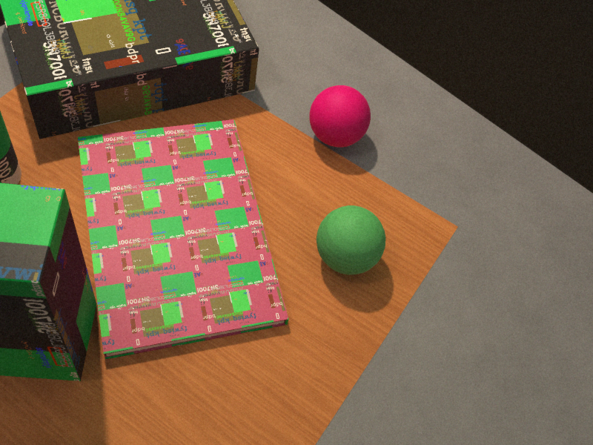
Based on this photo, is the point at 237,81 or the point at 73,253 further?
the point at 237,81

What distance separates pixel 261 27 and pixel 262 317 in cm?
34.1

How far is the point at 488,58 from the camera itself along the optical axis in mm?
855

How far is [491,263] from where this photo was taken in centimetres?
59.4

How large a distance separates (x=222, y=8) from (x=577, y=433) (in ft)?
1.574

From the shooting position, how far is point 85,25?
606mm

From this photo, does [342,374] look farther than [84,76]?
No

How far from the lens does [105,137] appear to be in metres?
0.599

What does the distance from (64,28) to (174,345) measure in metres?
0.302

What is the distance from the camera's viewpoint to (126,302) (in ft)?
1.698

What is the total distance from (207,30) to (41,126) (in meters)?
0.172

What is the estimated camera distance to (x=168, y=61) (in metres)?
0.595

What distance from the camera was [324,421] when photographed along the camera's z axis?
19.67 inches

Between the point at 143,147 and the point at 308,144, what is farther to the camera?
the point at 308,144

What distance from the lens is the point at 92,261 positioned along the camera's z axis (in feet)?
1.789

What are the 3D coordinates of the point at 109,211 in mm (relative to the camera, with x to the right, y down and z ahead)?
(-155, -9, 559)

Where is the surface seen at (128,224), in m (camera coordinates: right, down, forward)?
(-0.138, 0.002, 0.555)
